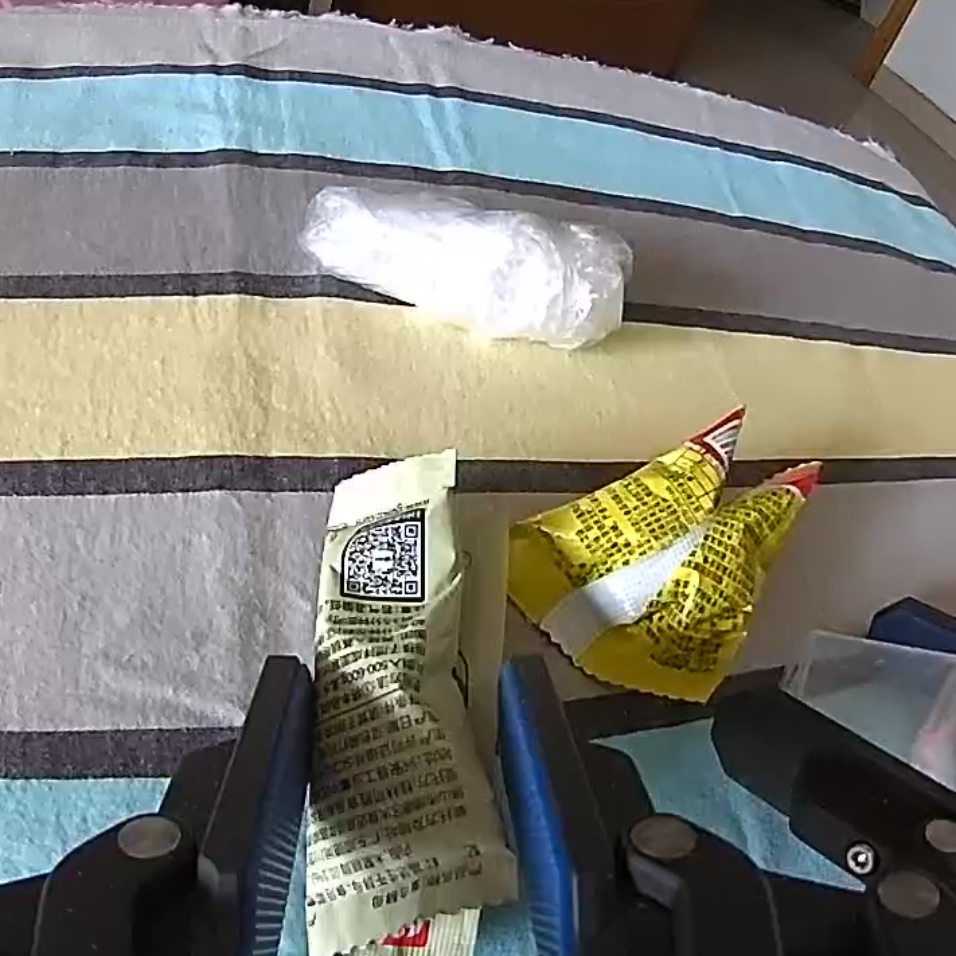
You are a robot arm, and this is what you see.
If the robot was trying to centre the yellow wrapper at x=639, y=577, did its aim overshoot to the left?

yes

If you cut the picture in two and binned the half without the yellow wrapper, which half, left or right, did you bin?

left

